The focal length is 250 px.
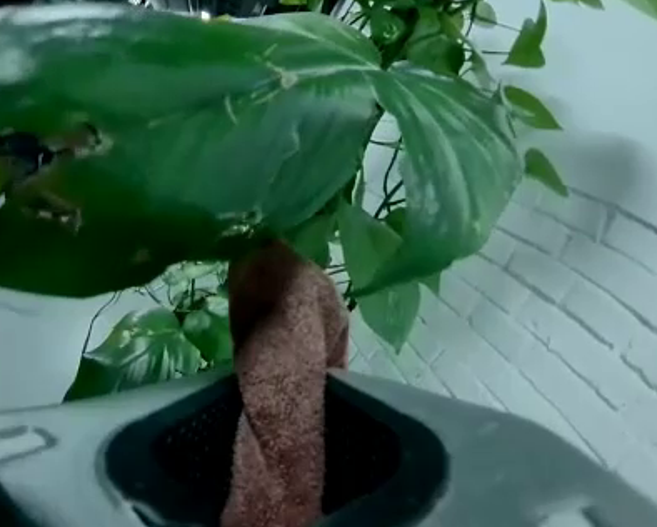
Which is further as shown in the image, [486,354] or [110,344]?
[486,354]

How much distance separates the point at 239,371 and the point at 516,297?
51.5cm

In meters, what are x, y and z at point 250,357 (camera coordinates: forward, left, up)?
(0.086, 0.027, -0.035)

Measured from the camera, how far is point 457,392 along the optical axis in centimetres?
47.7

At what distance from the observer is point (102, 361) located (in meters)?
0.221

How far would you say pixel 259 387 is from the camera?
80 mm

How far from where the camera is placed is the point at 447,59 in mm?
289

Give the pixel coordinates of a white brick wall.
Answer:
[651, 361]

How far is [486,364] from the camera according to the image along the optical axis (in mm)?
448

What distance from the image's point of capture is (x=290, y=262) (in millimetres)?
99

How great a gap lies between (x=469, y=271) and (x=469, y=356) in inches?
6.79

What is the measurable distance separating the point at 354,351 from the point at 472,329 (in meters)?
0.352

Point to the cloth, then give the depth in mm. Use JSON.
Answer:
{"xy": [285, 344], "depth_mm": 87}

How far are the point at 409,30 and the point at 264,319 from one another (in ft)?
1.243

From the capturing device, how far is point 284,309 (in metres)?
0.093

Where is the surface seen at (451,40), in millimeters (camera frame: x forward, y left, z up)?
(284, -198, 320)

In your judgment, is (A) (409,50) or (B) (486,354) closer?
(A) (409,50)

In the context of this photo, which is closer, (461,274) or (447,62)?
(447,62)

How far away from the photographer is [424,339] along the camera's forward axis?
57.1 cm
